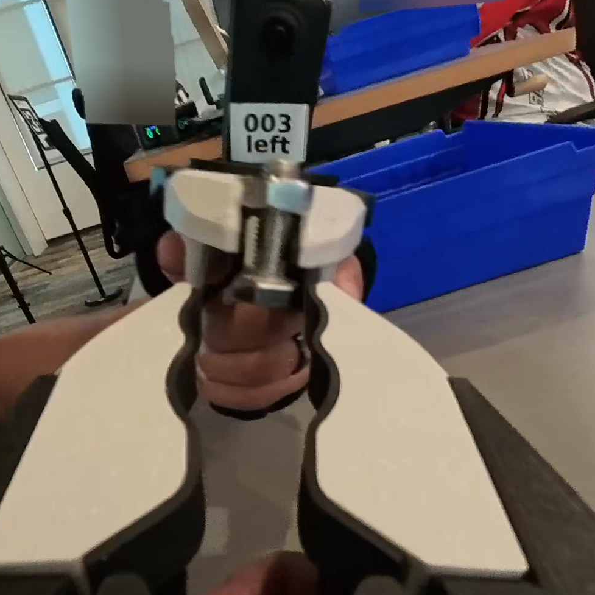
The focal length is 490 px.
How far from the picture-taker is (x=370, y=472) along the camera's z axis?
7.4 centimetres

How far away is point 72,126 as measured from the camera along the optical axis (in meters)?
4.704

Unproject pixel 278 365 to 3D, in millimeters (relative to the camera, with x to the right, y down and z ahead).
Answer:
(-10, 33, 224)

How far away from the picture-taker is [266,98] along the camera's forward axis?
244 mm

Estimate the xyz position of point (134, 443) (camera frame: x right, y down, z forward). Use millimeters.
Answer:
(-26, 24, 75)

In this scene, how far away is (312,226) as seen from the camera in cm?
13.4

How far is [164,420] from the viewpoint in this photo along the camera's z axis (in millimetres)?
80

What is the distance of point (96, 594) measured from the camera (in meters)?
0.059

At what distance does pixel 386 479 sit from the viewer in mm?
73

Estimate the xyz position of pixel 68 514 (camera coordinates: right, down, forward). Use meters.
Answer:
(-0.032, 0.030, 0.063)

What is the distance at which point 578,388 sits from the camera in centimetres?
30.2

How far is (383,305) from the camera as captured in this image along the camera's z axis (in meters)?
0.435
